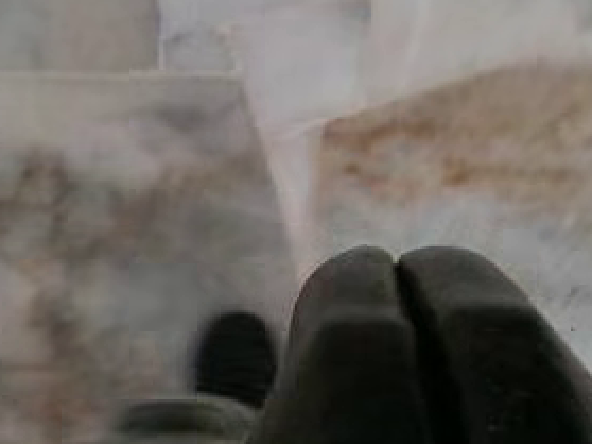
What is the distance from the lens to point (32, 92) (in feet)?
2.21

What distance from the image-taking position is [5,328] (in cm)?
66.1

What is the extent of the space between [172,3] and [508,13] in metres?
0.26

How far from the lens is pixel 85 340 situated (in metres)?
0.66

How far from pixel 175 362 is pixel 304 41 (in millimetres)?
269

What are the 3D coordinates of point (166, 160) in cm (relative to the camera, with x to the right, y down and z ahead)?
(-10.2, -4.7, 66.9)

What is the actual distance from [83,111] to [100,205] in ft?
0.25

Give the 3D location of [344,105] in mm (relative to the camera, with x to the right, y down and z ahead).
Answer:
(37, -90, 670)

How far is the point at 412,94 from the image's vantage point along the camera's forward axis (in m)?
0.67

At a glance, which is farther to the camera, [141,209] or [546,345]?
[141,209]

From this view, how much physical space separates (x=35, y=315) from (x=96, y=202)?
0.10m

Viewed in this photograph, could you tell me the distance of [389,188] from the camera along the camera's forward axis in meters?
0.67

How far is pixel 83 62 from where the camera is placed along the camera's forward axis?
2.211 ft

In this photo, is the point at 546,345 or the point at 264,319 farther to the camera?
the point at 264,319

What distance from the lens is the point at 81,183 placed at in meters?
0.67

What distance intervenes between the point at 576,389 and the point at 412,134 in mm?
610

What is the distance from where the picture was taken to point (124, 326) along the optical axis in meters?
0.66

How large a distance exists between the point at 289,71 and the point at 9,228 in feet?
0.82

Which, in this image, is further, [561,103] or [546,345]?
[561,103]

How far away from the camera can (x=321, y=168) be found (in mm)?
667

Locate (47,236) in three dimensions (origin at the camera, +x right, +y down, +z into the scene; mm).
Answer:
(-195, 12, 665)
